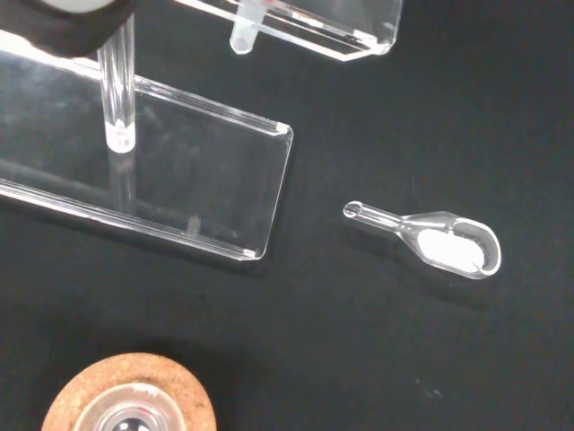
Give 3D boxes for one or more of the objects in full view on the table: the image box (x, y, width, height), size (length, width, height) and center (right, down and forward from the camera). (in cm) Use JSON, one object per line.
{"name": "glass weighing scoop", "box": [343, 201, 158, 78], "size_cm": [10.3, 3.2, 1.7], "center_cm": [8.7, 1.3, 35.0]}

